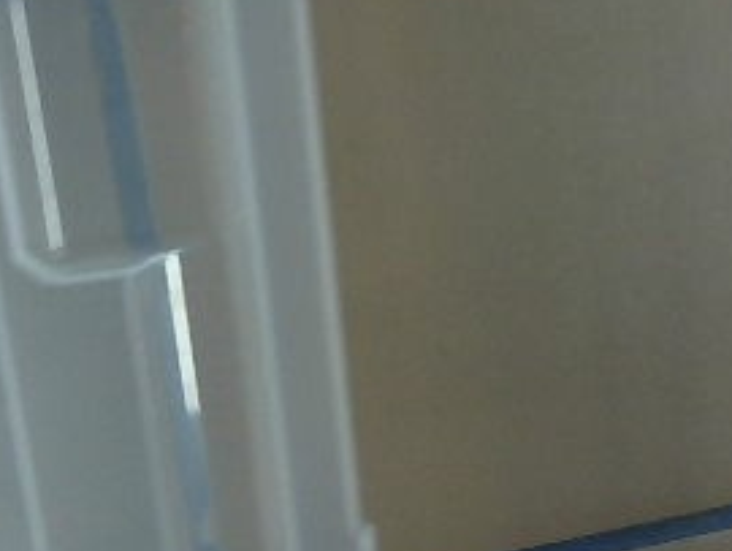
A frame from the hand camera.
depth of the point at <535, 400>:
459 mm
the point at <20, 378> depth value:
412 mm
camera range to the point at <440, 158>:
422 mm
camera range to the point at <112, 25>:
382 mm
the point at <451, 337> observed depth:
444 mm
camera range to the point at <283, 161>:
410 mm
